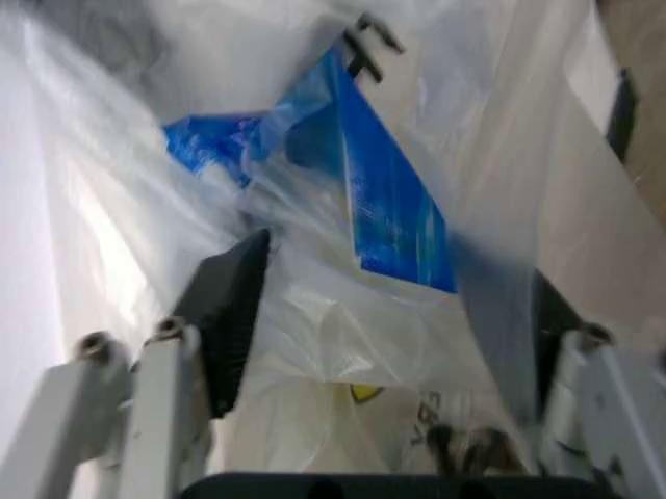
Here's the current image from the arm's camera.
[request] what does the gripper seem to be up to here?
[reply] picking through plastic rubbish
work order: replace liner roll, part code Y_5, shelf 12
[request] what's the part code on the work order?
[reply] the part code is Y_5.
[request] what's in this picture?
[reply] a robot gripper's two black-tipped fingers are reaching into a crumpled, see-through plastic bag with a shiny blue wrapper and other bits of rubbish in it.
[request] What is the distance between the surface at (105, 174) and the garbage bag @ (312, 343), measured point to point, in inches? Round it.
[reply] approx. 5 in
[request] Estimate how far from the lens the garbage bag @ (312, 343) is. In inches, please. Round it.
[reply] approx. 8 in
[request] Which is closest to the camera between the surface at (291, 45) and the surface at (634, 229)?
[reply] the surface at (291, 45)
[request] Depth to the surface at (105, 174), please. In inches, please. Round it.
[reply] approx. 7 in
